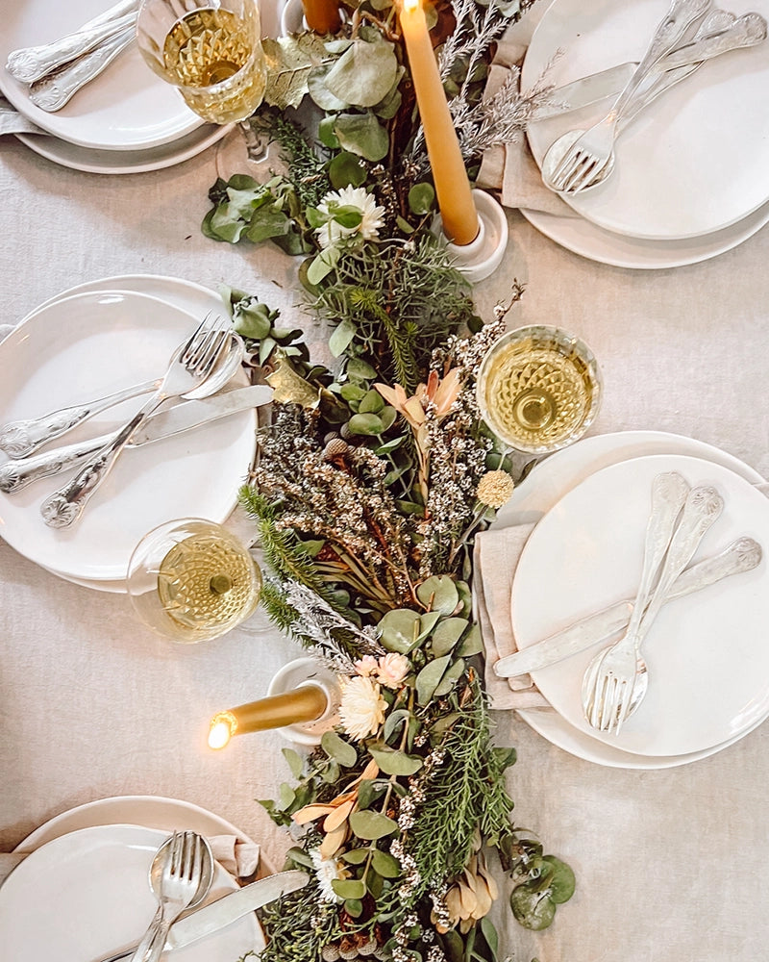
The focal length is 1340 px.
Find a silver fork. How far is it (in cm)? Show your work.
Pixel: (629, 646)
Edges: (594, 727), (711, 487)
Span in pixels = √((711 − 594)² + (727 − 487)²) = 267 px
Real span ≈ 21.0 cm
Depth = focal length × real span / span in pixels = 1340 × 21.0 / 267 = 105.4 cm
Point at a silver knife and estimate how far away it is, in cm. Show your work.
Pixel: (623, 609)
Edges: (496, 674), (759, 547)
Span in pixels = √((759 − 496)² + (674 − 547)²) = 292 px
Real span ≈ 23.1 cm
Depth = focal length × real span / span in pixels = 1340 × 23.1 / 292 = 106.0 cm
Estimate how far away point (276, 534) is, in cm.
103.7
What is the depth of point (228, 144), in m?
1.171
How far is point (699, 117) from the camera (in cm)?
108.5
